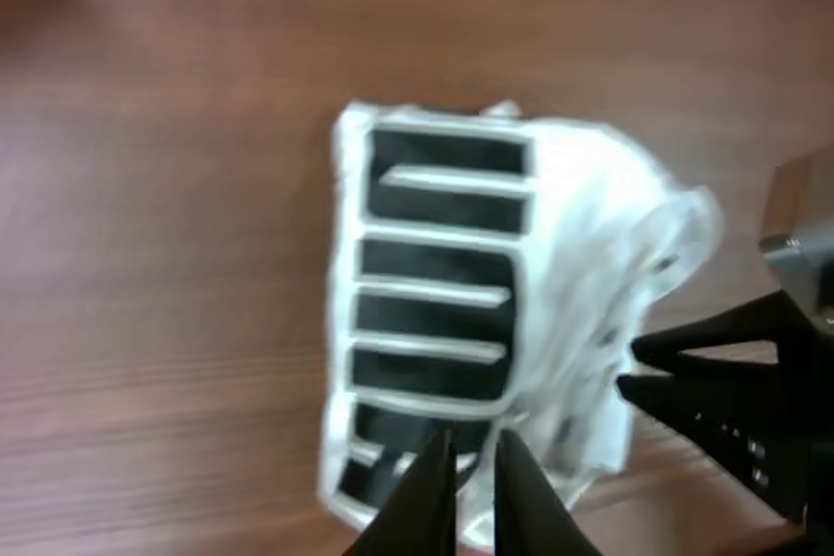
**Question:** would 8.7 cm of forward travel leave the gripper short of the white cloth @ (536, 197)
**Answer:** yep

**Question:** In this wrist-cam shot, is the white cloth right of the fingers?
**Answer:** yep

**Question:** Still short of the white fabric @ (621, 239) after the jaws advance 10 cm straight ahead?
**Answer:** yep

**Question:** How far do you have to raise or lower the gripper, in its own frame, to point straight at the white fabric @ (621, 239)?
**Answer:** down 3.2 cm

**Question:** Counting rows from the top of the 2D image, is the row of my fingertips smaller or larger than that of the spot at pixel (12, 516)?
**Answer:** smaller

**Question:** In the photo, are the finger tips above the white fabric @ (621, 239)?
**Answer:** nope

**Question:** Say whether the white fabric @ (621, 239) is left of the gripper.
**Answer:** nope

